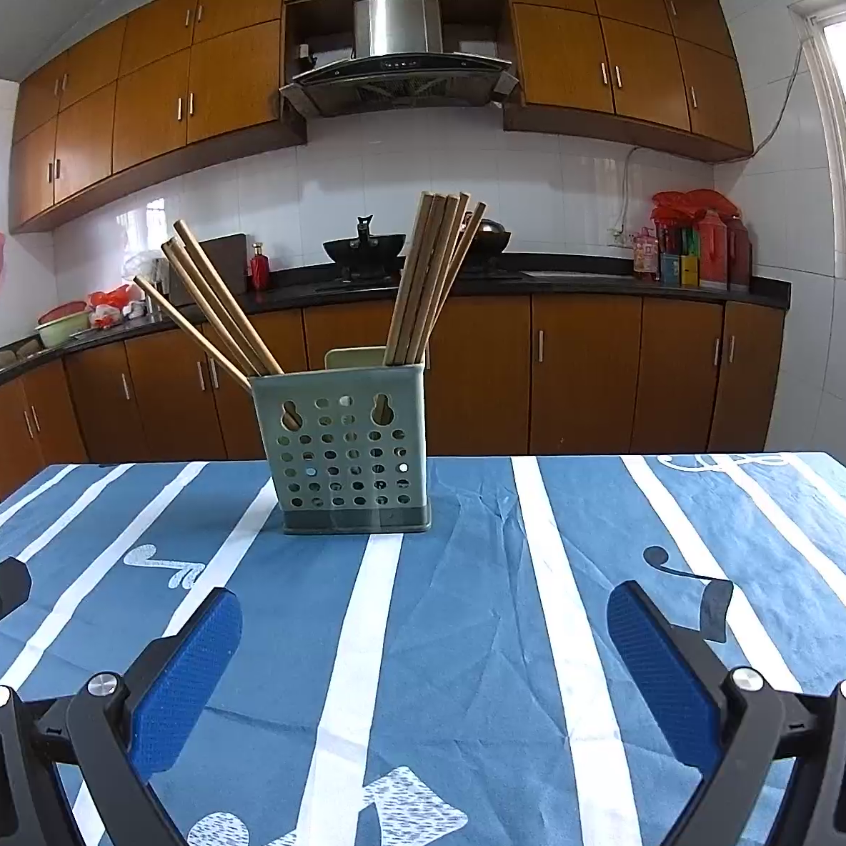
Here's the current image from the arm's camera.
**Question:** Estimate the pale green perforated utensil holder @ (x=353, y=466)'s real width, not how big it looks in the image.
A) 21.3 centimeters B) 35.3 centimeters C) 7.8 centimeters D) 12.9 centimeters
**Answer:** D) 12.9 centimeters

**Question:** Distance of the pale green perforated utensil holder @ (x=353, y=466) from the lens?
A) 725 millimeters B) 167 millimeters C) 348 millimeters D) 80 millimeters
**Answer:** C) 348 millimeters

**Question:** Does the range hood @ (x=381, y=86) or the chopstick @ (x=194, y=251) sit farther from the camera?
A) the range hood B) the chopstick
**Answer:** A) the range hood

